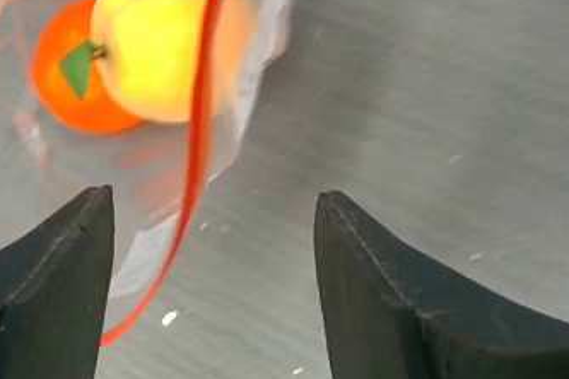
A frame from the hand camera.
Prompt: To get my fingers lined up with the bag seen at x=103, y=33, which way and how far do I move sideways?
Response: left 2.0 inches

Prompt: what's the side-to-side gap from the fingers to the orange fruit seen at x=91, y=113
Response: left 2.7 inches

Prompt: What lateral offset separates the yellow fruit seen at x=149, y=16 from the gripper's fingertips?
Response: left 1.1 inches

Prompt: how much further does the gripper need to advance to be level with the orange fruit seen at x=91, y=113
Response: 6.0 inches

